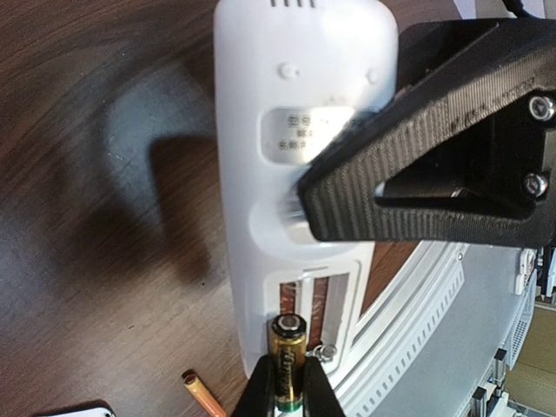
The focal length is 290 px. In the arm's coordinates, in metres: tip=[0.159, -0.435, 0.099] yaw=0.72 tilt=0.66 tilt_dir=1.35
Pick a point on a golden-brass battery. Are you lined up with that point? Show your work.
Golden-brass battery: pixel (288, 338)
Where the gripper would land if lowered straight down: (288, 368)
Gap right in the picture ≈ -0.005 m
Gap up in the picture ≈ 0.017 m
Picture right, in the arm's axes = (cos(yaw), sin(yaw)) = (cos(0.72), sin(0.72)) = (0.752, 0.659)
Picture up, in the arm's axes = (-sin(yaw), cos(yaw)) = (-0.659, 0.752)
Move = gap right * picture right + gap up * picture up = -0.005 * (0.752, 0.659) + 0.017 * (-0.659, 0.752) = (-0.015, 0.009) m
Goal = tip + move = (0.159, -0.435) + (-0.015, 0.009) = (0.144, -0.426) m
Length of the move = sqrt((-0.015)^2 + 0.009^2) = 0.017 m
Lined up (within 0.02 m)? 0.017 < 0.02, so yes
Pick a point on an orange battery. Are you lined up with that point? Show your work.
Orange battery: pixel (192, 381)
Where the gripper would land if lowered straight down: (288, 368)
Gap right in the picture ≈ -0.018 m
Gap up in the picture ≈ -0.056 m
Picture right, in the arm's axes = (cos(yaw), sin(yaw)) = (cos(0.72), sin(0.72)) = (0.752, 0.659)
Picture up, in the arm's axes = (-sin(yaw), cos(yaw)) = (-0.659, 0.752)
Move = gap right * picture right + gap up * picture up = -0.018 * (0.752, 0.659) + (-0.056) * (-0.659, 0.752) = (0.023, -0.054) m
Goal = tip + move = (0.159, -0.435) + (0.023, -0.054) = (0.182, -0.489) m
Length of the move = sqrt(0.023^2 + (-0.054)^2) = 0.059 m
Lined up (within 0.02 m)? 0.059 >= 0.02, so no
